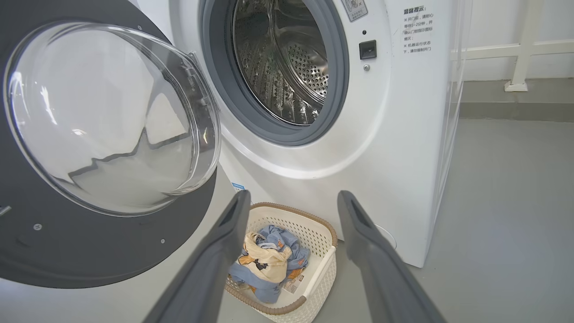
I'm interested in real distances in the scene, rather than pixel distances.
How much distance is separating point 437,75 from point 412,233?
0.278m

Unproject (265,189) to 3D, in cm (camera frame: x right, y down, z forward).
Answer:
(-5.6, 7.8, 60.0)

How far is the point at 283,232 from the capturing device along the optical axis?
22.00 inches

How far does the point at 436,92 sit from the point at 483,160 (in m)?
0.568

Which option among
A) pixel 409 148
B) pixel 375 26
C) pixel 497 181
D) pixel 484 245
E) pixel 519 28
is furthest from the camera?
pixel 519 28

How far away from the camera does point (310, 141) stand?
1.406ft

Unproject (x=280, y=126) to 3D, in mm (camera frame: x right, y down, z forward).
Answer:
(-12, -76, 493)

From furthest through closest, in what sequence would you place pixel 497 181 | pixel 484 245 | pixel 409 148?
pixel 497 181
pixel 484 245
pixel 409 148

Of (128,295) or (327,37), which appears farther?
(128,295)

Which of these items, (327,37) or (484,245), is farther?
(484,245)

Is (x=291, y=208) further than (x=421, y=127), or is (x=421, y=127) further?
(x=291, y=208)

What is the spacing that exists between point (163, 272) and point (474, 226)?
0.804 m

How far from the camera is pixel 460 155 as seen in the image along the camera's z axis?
2.200 feet

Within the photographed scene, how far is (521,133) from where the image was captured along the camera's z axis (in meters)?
0.662

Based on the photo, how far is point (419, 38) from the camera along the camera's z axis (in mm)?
224

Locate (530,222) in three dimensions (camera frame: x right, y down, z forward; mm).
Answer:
(534, 135, 451)

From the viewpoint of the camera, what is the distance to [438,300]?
1.277 feet

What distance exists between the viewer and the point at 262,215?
0.583 metres

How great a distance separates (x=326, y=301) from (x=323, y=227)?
0.151 m

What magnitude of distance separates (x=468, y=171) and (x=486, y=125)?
25.7cm

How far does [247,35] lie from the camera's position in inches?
20.27

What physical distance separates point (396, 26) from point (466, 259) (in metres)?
0.472

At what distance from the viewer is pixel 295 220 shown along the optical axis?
1.738ft
